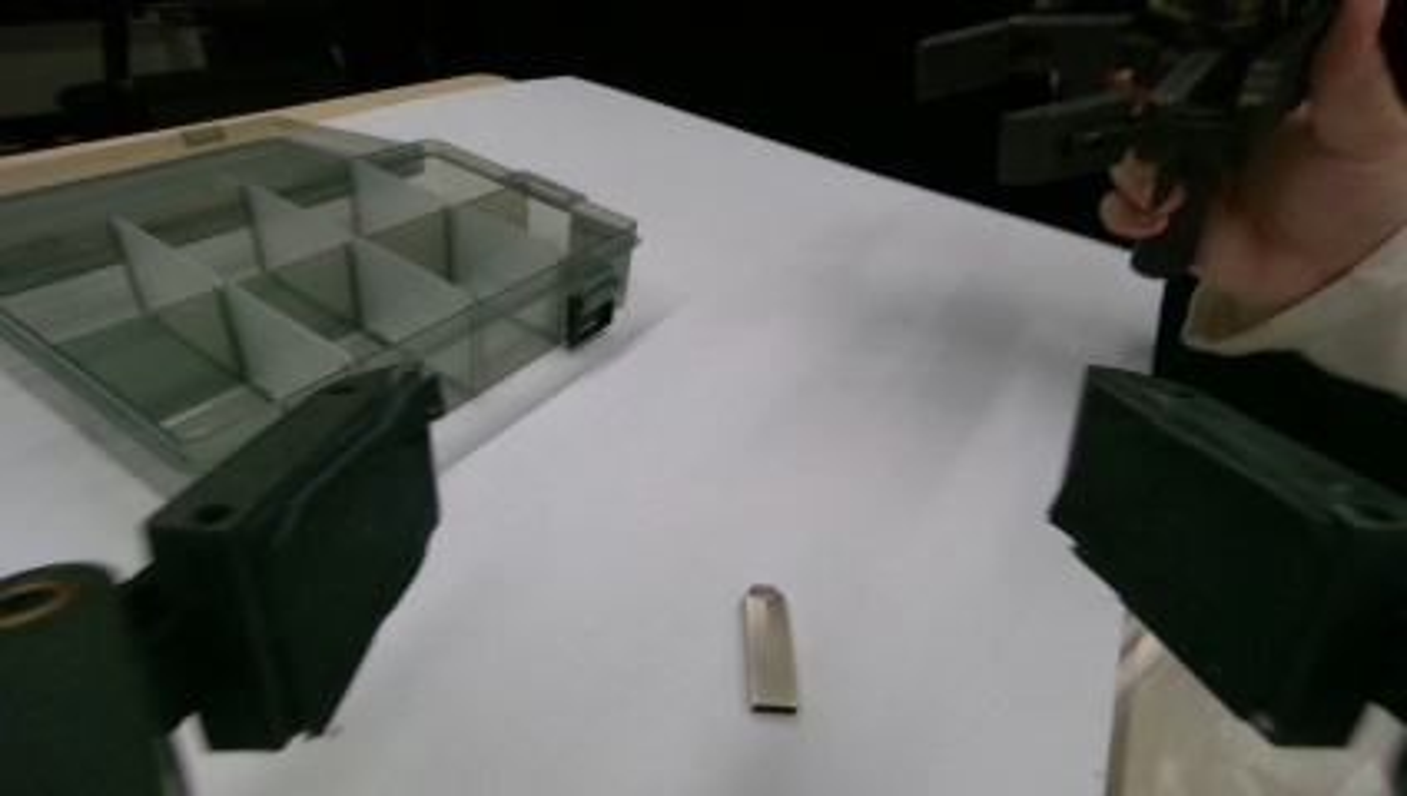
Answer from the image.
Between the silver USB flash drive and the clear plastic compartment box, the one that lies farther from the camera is the clear plastic compartment box.
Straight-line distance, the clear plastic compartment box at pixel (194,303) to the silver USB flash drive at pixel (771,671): 21.0 cm.
